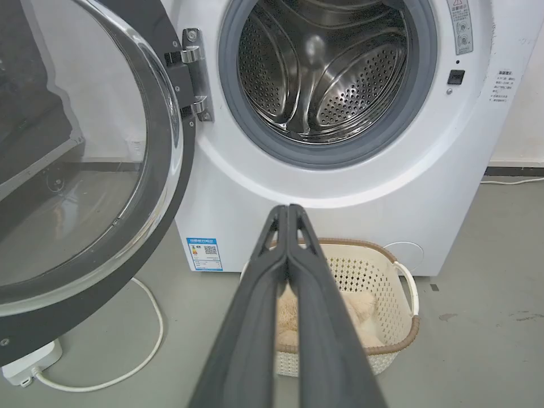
Find the depth of pixel 523,145.
(1) 1352 millimeters (2) 961 millimeters
2
Find the depth of pixel 181,31.
(1) 1307 millimeters (2) 736 millimeters (3) 415 millimeters
3
Find the depth of pixel 144,381.
(1) 327 millimeters (2) 891 millimeters (3) 540 millimeters
3
